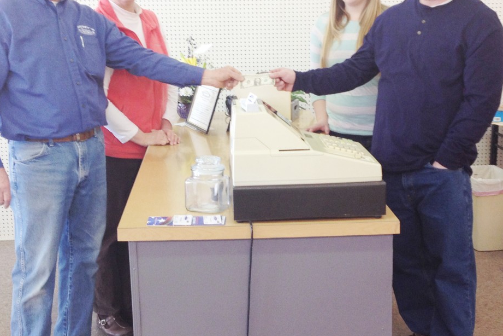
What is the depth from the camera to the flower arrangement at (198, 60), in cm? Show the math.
Edge pixels: (202, 44), (179, 102)
Real size across the line of sight: about 33.6 cm
Size in the image = sqrt((202 - 179)^2 + (102 - 44)^2) = 62 px
Focal length: about 600 px
Depth = focal length * real size / size in the image = 600 * 33.6 / 62 = 325.2 cm
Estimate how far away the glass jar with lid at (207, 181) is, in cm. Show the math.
Edge pixels: (207, 155), (207, 213)
Real size across the line of sight: about 18.1 cm
Size in the image = 213 - 155 = 58 px
Depth = focal length * real size / size in the image = 600 * 18.1 / 58 = 187.2 cm
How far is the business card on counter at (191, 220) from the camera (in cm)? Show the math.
Edge pixels: (147, 220), (225, 220)
Real size across the line of sight: about 23.1 cm
Size in the image = 225 - 147 = 78 px
Depth = focal length * real size / size in the image = 600 * 23.1 / 78 = 177.7 cm
